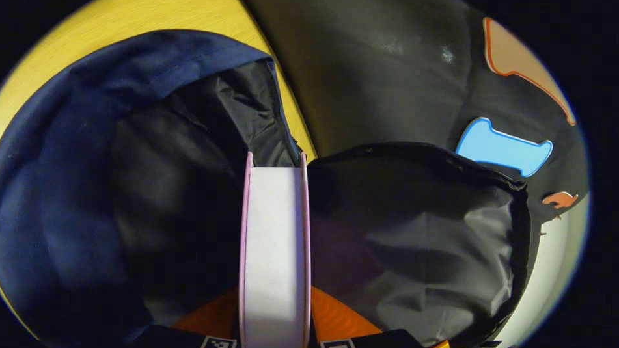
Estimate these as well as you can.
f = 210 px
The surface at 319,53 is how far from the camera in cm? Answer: approx. 27.5 centimetres
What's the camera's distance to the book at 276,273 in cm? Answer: approx. 9.1 centimetres
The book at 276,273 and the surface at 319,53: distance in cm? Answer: approx. 33.0 centimetres
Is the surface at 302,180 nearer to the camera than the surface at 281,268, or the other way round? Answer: the surface at 281,268
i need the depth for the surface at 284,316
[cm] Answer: approx. 7.9 centimetres
